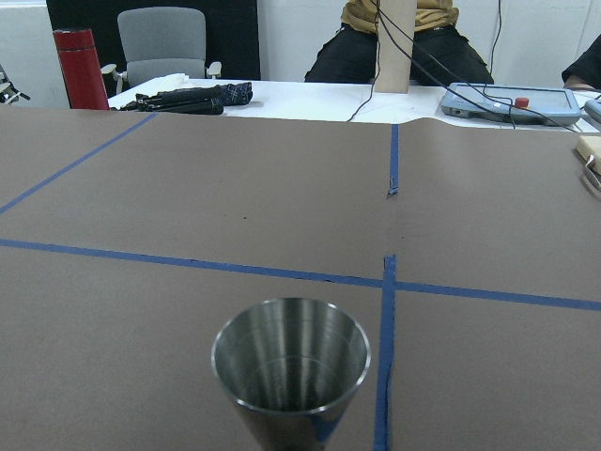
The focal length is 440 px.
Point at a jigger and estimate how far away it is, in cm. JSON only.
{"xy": [291, 359], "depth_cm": 16.1}
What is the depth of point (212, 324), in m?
0.307
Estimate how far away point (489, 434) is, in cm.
23.2
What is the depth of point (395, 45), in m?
1.161
